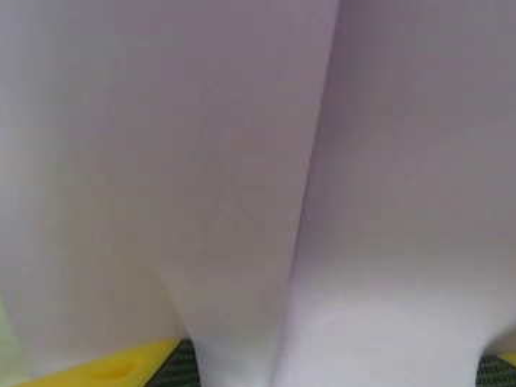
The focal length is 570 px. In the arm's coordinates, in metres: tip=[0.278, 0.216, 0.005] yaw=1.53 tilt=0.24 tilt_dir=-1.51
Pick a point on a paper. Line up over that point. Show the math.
Paper: pixel (361, 93)
Going straight down, the gripper lands at: (348, 367)
Error right in the image ≈ 0.002 m
Error up in the image ≈ 0.050 m
Image right, in the arm's axes = (cos(yaw), sin(yaw)) = (cos(1.53), sin(1.53)) = (0.041, 0.999)
Image up, in the arm's axes = (-sin(yaw), cos(yaw)) = (-0.999, 0.041)
Move = error right × image right + error up × image up = 0.002 × (0.041, 0.999) + 0.050 × (-0.999, 0.041) = (-0.050, 0.004) m
Target = tip + move = (0.278, 0.216) + (-0.050, 0.004) = (0.228, 0.220) m
Distance to move = √((-0.050)² + 0.004²) = 0.050 m
Lined up before moving (within 0.02 m)? 0.050 ≥ 0.02, so no
